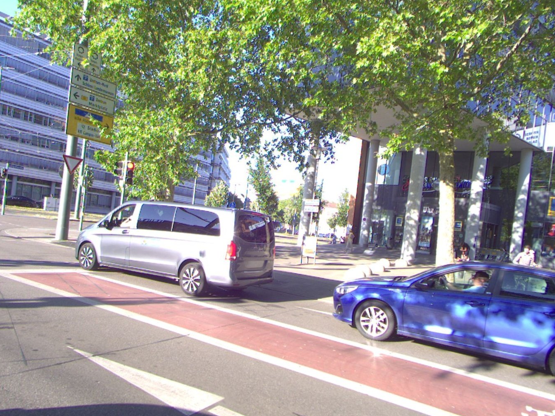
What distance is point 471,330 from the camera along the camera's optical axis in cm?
591

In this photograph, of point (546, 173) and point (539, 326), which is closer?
point (539, 326)

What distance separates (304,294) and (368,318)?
12.4 feet

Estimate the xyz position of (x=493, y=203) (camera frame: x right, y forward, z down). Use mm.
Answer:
(18785, 36697, -311)

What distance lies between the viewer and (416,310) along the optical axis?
626 cm

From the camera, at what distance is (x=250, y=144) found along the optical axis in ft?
75.7

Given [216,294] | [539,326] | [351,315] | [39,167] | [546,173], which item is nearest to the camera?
[539,326]

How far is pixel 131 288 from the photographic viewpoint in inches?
325

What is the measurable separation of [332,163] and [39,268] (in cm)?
1800

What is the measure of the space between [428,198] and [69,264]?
30953 millimetres

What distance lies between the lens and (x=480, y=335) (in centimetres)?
585

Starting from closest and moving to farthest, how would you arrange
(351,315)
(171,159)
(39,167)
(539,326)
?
1. (539,326)
2. (351,315)
3. (171,159)
4. (39,167)

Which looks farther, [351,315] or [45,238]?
[45,238]

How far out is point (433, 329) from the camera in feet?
20.2

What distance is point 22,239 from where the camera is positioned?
1609 cm

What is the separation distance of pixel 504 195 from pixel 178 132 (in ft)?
97.5

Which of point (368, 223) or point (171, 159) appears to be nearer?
point (171, 159)

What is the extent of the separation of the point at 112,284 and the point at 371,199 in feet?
103

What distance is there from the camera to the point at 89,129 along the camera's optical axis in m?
16.8

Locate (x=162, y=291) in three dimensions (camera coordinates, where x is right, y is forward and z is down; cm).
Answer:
(-242, 842, 170)

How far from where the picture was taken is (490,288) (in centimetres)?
593

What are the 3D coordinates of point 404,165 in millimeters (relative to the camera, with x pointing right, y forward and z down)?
(12343, 41008, -4013)

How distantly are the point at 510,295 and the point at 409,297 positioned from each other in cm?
133
